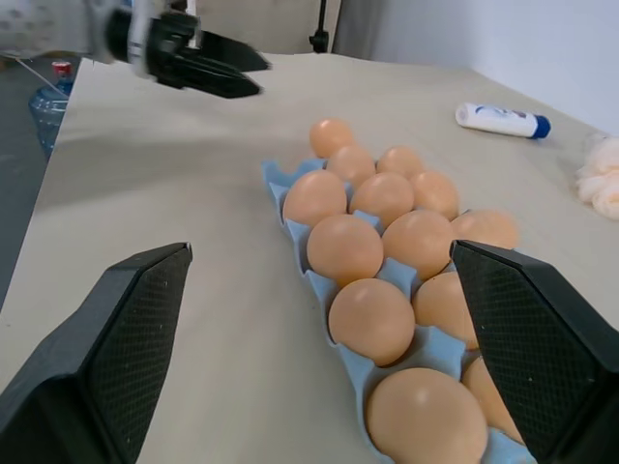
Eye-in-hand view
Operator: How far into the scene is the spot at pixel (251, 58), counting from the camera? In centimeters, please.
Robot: Around 36.2 centimeters.
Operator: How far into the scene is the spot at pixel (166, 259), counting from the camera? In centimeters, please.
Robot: Around 8.8 centimeters.
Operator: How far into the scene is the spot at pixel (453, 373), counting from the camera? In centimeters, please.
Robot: Around 16.2 centimeters.
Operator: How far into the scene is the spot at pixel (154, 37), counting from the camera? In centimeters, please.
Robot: Around 28.8 centimeters.
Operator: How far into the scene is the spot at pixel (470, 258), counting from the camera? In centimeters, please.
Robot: Around 9.5 centimeters.
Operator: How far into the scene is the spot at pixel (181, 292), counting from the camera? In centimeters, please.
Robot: Around 9.7 centimeters.
